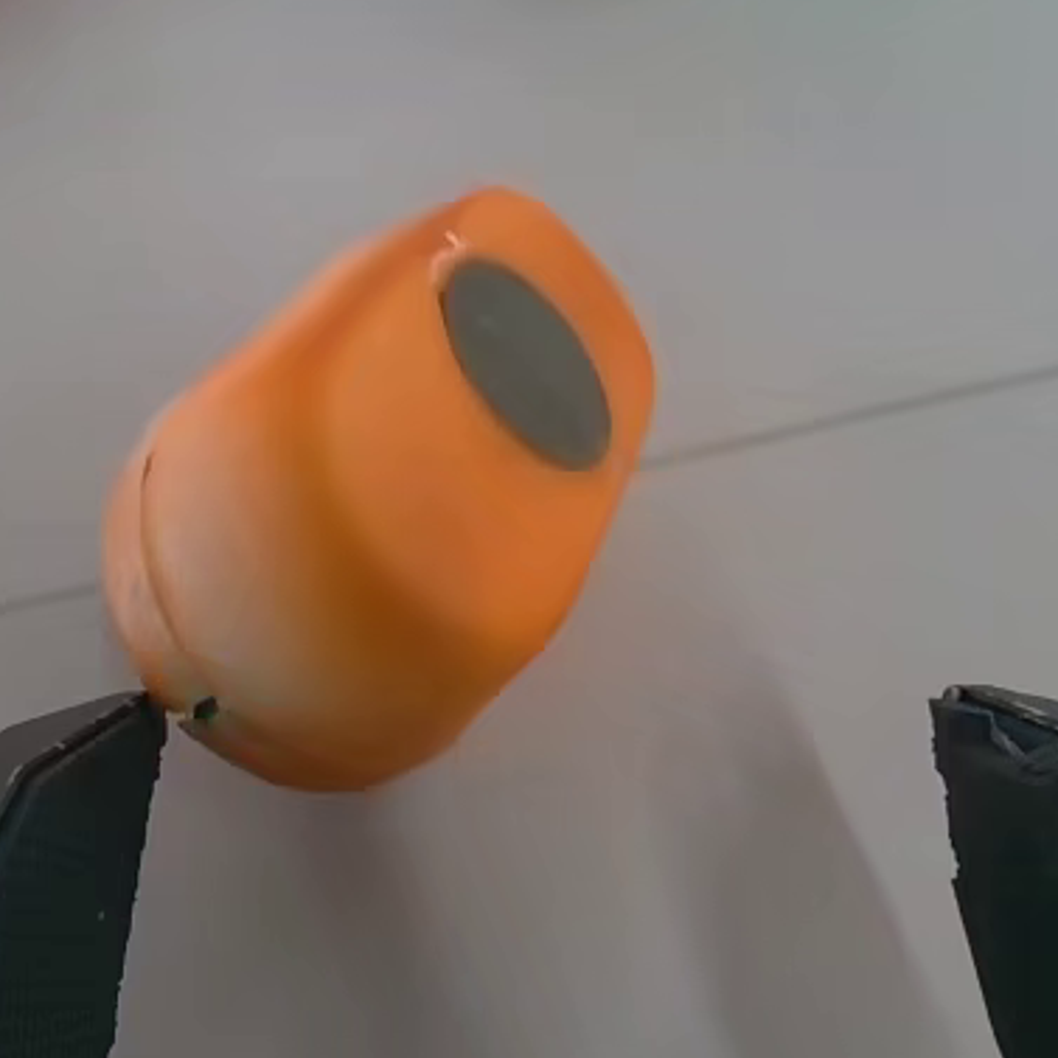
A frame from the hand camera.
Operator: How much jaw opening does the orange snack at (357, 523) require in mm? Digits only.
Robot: 38
